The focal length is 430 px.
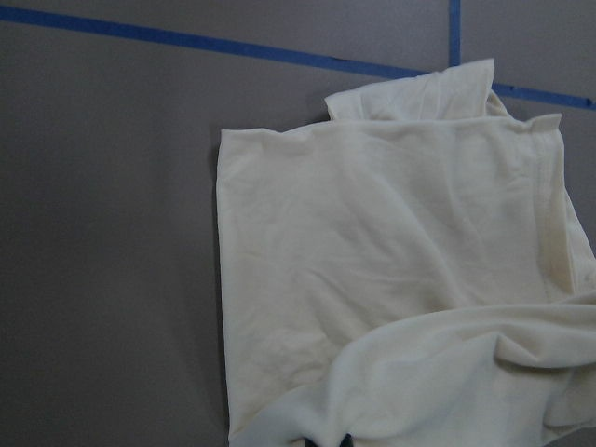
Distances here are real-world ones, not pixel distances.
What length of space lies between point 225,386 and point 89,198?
152 mm

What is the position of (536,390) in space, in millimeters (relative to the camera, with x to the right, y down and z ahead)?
(168, 116, 305)

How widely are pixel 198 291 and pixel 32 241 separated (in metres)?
0.109

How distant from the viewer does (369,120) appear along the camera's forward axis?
1.073 feet

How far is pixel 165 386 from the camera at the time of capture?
280 millimetres

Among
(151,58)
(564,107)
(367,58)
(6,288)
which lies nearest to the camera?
(6,288)

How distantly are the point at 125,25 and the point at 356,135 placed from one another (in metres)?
0.180

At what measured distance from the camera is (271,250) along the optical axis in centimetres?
30.3

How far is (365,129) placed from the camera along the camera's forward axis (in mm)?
324

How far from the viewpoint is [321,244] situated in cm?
31.2

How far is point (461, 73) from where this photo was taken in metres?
0.350

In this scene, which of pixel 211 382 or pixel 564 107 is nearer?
pixel 211 382

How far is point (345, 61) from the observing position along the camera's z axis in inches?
13.38

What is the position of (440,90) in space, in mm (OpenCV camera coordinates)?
(114, -109, 348)

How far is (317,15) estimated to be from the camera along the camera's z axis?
340 mm

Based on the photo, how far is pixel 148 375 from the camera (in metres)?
0.279

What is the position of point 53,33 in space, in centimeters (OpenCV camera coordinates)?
(-16.4, -12.9, 28.9)

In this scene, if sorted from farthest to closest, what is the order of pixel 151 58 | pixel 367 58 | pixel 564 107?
pixel 564 107
pixel 367 58
pixel 151 58

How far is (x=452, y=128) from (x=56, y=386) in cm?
33.2

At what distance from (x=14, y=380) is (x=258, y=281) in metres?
0.160

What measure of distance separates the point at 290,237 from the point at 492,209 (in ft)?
0.549

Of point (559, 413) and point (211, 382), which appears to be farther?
point (559, 413)

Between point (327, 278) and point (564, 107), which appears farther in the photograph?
point (564, 107)
